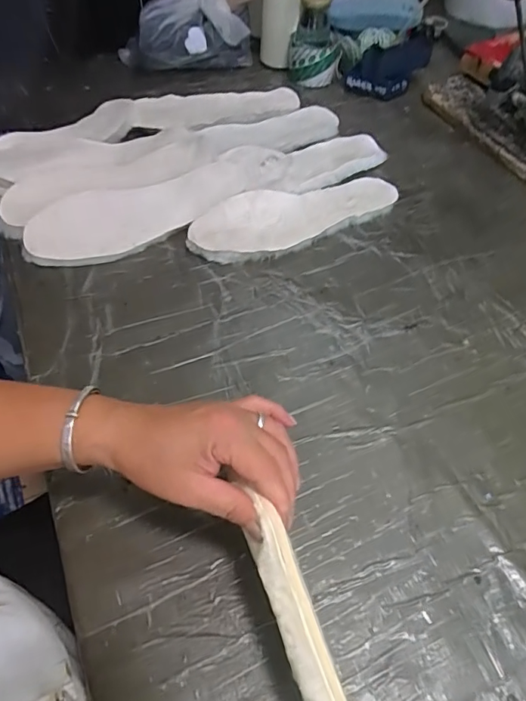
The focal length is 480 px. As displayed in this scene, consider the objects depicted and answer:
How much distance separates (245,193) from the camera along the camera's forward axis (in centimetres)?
59.0

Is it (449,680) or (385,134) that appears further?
(385,134)

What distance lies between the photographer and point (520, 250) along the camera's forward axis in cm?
58.6

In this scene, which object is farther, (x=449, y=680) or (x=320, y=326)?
(x=320, y=326)

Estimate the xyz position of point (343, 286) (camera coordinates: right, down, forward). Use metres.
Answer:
(0.092, -0.073, 0.548)

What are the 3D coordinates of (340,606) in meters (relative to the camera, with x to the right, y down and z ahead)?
(0.057, 0.187, 0.353)

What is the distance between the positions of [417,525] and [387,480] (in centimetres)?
4.2

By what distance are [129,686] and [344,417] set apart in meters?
0.26

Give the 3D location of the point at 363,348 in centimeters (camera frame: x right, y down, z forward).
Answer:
(10.3, -0.2, 49.7)

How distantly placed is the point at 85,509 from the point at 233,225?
1.153 ft

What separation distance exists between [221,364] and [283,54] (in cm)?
63.4

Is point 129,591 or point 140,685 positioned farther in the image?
point 129,591

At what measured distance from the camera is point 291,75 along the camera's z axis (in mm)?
801

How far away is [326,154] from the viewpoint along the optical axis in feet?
2.20

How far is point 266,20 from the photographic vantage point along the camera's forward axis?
781 millimetres

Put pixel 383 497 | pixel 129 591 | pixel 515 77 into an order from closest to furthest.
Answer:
pixel 129 591
pixel 383 497
pixel 515 77

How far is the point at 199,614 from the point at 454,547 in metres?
0.20

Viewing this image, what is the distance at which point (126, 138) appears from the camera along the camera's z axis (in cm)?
68.7

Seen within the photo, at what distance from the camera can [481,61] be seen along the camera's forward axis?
76.0cm

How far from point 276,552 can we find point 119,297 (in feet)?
1.12

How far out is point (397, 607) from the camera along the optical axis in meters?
0.35

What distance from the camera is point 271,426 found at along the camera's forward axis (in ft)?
1.12

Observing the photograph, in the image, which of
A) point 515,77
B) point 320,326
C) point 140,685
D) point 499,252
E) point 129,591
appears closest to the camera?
point 140,685
